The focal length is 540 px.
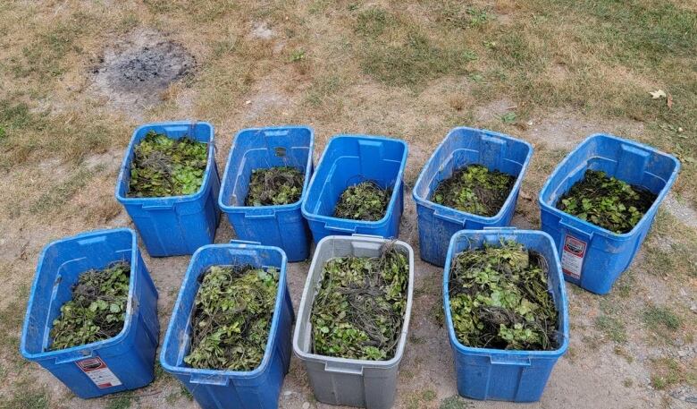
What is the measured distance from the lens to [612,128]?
488 cm

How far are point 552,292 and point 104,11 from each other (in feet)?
21.2

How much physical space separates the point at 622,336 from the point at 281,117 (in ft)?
11.5

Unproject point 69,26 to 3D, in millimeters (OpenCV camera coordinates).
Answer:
(-3478, -2215, 6680)

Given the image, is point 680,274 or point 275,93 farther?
point 275,93

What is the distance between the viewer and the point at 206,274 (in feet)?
11.4

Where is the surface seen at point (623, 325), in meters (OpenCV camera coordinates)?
(1.80, 0.79, 3.52)

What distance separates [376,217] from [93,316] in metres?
1.97

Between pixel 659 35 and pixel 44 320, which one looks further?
pixel 659 35

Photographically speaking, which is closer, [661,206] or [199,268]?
[199,268]

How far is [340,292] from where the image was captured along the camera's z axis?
131 inches

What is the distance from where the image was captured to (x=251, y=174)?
14.2ft

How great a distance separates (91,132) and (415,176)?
3219 mm

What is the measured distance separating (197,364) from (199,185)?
1.50m

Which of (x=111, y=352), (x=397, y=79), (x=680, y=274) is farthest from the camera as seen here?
(x=397, y=79)

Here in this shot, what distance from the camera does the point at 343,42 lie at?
6.05 m

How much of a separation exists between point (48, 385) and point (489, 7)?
5827 mm

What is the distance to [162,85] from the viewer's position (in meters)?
5.84

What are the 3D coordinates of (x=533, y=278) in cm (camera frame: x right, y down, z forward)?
(114, 45, 328)

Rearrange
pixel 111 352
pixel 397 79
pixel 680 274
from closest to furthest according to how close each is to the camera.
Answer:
pixel 111 352 → pixel 680 274 → pixel 397 79

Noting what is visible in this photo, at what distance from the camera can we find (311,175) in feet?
13.3

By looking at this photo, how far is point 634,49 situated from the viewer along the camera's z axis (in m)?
5.61

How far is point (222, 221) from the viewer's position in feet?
14.5
